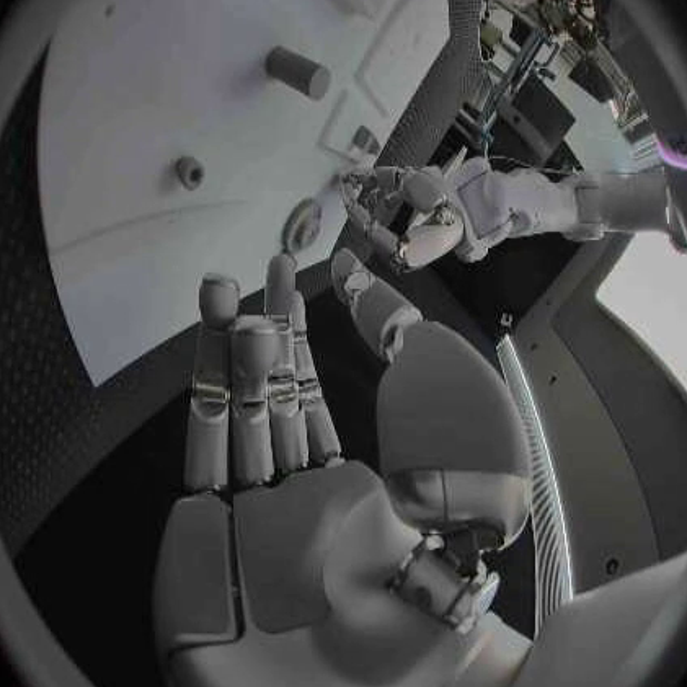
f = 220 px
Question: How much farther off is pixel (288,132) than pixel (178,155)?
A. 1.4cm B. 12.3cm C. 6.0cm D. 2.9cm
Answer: C

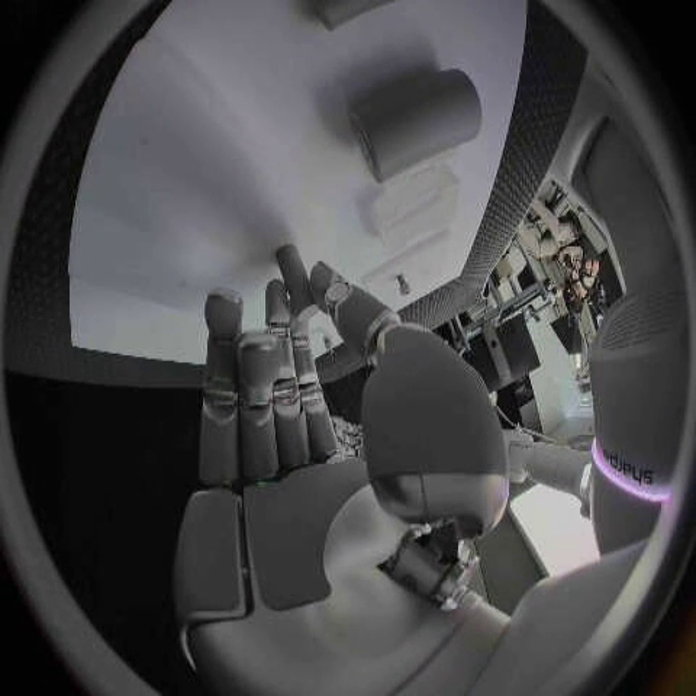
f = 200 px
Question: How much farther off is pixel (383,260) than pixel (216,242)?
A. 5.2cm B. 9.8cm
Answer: B

